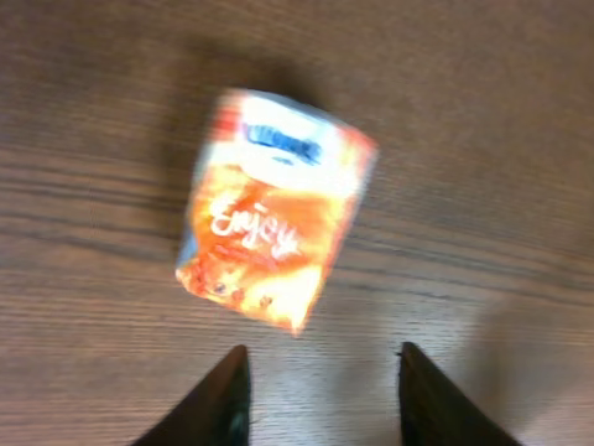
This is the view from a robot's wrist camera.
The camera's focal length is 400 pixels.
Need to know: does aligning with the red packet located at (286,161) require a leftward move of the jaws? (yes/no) Yes.
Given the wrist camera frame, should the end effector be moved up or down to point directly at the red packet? Up.
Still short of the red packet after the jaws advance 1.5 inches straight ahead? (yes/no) Yes.
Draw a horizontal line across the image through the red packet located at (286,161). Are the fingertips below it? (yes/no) Yes.
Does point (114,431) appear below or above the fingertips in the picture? Below.
